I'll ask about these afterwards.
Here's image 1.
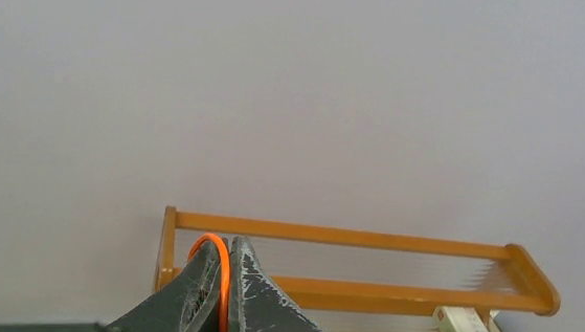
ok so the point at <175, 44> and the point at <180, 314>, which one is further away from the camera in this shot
The point at <175, 44>
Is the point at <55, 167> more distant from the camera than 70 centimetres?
Nope
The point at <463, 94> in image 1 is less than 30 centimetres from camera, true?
Nope
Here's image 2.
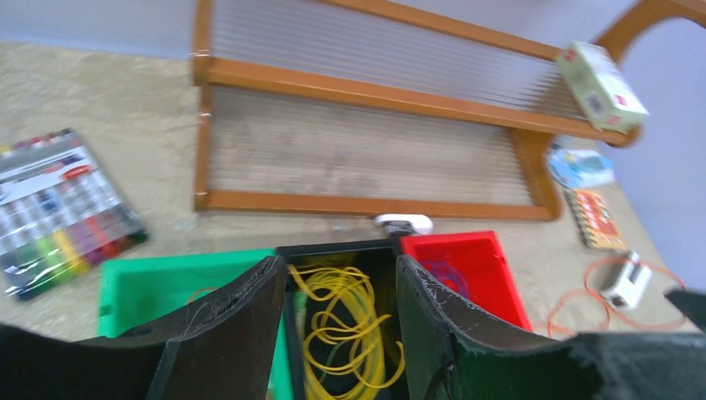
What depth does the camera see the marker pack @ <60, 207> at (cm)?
31.5 centimetres
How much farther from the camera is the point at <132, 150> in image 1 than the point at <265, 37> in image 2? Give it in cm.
10.8 centimetres
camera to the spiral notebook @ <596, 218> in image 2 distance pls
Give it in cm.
57.8 centimetres
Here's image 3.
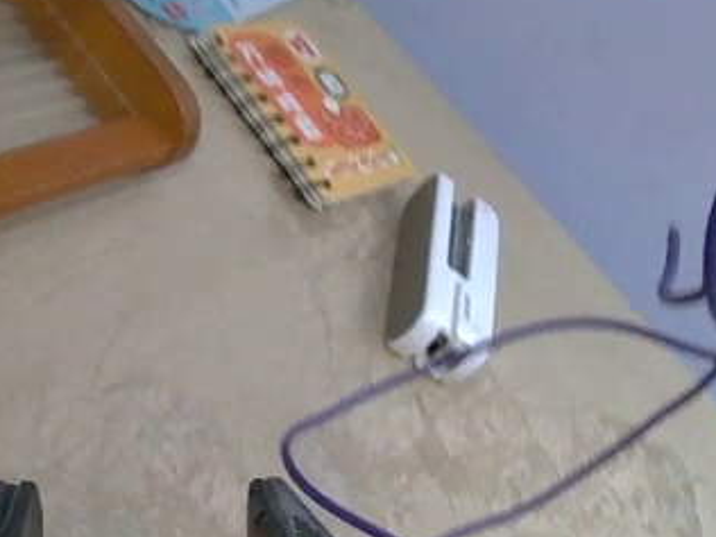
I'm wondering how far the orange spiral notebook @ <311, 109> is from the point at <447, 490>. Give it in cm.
19.1 centimetres
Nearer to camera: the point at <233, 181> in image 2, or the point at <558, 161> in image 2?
The point at <233, 181> in image 2
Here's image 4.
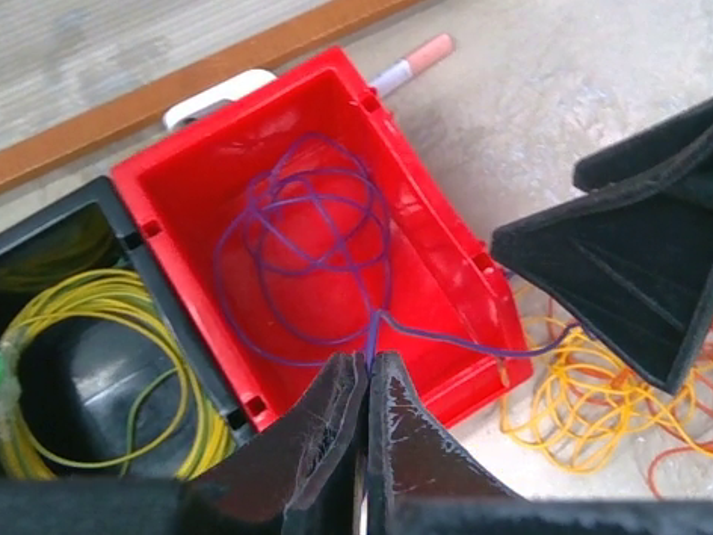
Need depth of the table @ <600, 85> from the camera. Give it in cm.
37.8 centimetres
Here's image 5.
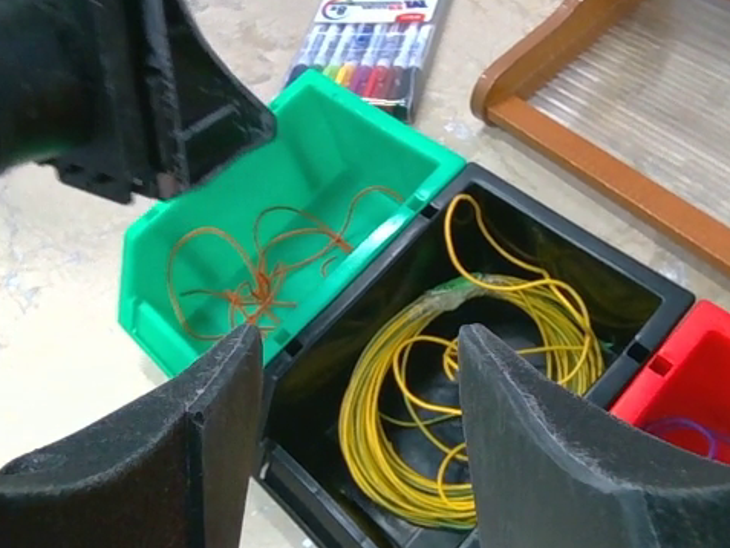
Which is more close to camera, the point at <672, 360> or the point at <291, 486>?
The point at <672, 360>
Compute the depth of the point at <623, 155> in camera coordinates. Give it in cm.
39.6 centimetres
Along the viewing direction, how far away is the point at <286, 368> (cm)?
29.3 centimetres
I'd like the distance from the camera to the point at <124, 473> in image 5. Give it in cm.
6.9 centimetres
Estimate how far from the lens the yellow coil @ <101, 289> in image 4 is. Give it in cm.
34.2 centimetres
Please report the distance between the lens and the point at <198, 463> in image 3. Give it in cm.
32.8 centimetres
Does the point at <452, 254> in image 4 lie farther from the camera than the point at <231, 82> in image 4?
Nope
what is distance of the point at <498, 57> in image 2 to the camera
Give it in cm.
45.1 centimetres
